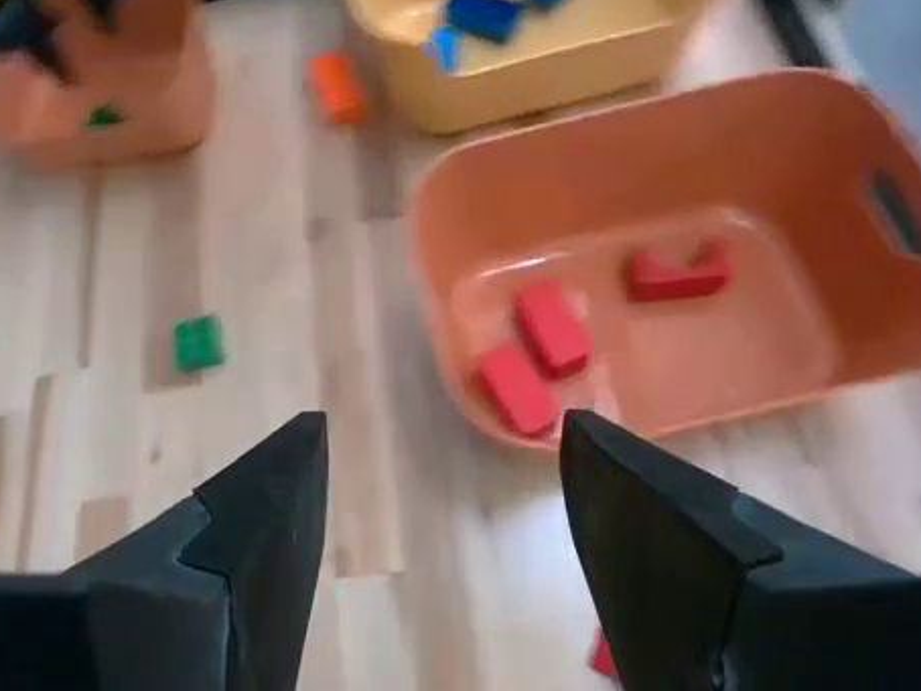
Question: The gripper is over the red block at (514, 384) and must go to the green block at (197, 335). Which way across the image should it move, left or right?
Answer: left

Question: Looking from the camera, on which side of the green block at (197, 335) would you fail to find the red block at (514, 384), left or right?
Answer: left

